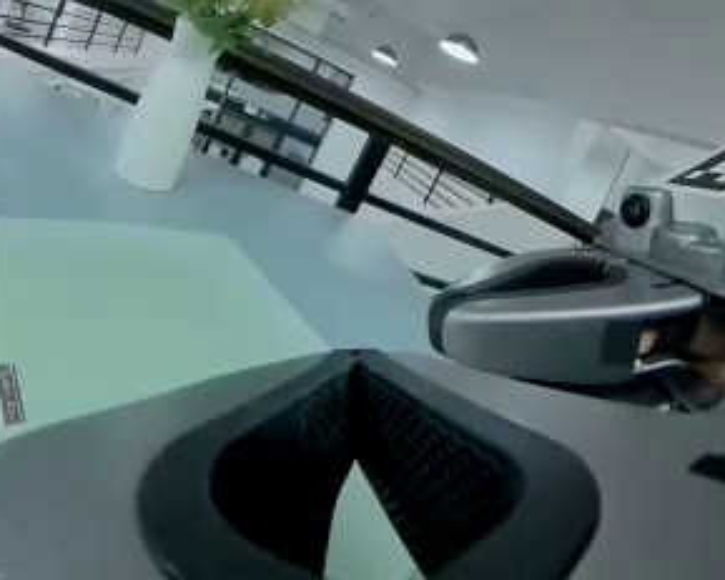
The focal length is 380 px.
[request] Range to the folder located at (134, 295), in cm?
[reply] 27.9
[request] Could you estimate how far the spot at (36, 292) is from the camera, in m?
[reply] 0.205
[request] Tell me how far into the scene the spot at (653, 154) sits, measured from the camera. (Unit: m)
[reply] 3.974
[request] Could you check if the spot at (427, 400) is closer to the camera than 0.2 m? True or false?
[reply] True
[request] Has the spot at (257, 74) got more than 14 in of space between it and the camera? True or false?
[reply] True
